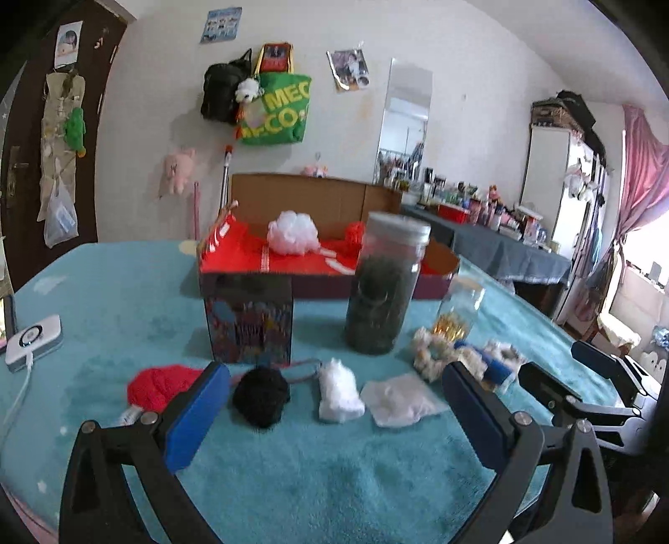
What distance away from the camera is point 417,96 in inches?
46.04

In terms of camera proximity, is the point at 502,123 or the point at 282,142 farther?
the point at 502,123

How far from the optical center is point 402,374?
0.732 ft

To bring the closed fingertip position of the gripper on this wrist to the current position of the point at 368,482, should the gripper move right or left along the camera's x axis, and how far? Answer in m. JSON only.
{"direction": "right", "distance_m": 0.021}

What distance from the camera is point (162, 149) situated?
1.028 metres

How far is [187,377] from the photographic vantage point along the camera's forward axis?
0.487 ft

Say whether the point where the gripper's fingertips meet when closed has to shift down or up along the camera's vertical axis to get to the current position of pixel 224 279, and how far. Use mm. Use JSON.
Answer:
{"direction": "up", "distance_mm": 44}

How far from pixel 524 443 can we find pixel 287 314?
17.1cm

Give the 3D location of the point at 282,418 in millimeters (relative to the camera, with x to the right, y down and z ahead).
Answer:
(-37, 91, 164)

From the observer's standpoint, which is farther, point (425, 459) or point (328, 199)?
point (328, 199)

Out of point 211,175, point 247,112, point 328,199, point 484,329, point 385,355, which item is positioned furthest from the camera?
point 211,175

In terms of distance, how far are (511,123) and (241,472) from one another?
91.81 inches

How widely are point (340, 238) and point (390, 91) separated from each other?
48.34 inches

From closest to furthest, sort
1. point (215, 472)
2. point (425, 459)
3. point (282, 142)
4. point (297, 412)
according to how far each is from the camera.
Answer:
point (215, 472), point (425, 459), point (297, 412), point (282, 142)

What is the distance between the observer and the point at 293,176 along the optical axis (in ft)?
1.586

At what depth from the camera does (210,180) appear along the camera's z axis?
1.192 metres

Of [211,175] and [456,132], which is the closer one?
[211,175]

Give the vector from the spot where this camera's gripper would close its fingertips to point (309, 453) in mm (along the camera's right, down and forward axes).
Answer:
(-16, 70, 11)

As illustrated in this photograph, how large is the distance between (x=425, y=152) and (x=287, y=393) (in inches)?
63.89

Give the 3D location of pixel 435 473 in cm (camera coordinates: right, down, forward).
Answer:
(6.8, 12.3, 13.1)

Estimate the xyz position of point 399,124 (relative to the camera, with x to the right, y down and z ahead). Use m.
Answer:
(0.381, -0.975, 1.252)

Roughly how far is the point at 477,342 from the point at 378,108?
142.9 centimetres

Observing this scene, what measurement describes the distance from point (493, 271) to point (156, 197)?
1793 millimetres

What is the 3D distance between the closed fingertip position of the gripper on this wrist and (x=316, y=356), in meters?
0.107

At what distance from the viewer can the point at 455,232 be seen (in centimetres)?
87.0

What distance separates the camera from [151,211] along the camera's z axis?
117.2 centimetres

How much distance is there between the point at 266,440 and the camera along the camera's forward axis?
0.145 meters
